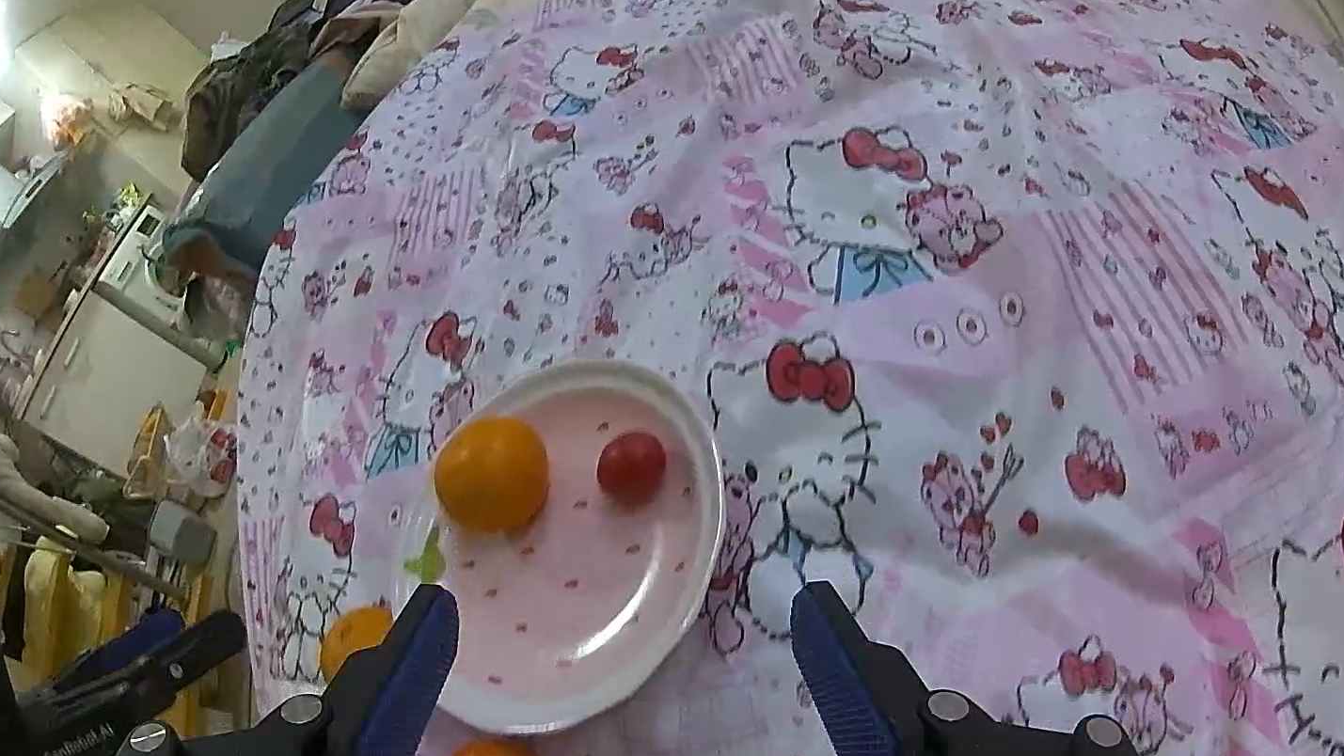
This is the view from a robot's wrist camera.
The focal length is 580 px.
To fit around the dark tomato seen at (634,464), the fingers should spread 3.2 cm.
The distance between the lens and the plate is 27.8 cm.
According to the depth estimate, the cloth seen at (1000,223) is 22.1 cm from the camera.
